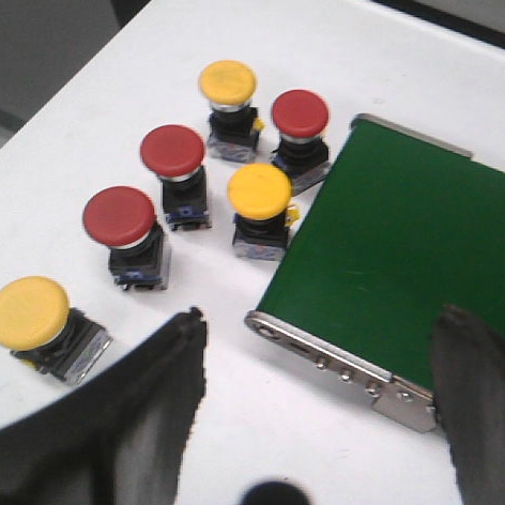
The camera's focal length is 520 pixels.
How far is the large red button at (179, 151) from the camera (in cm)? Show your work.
Real span ≈ 3.7 cm
Endpoints: (140, 151), (204, 151)
Apparent span = 204 - 140 = 64 px
Distance = focal length * real span / apparent span = 520 * 3.7 / 64 = 30.1 cm
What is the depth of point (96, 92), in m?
0.429
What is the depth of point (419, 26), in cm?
49.2
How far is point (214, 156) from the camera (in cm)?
40.4
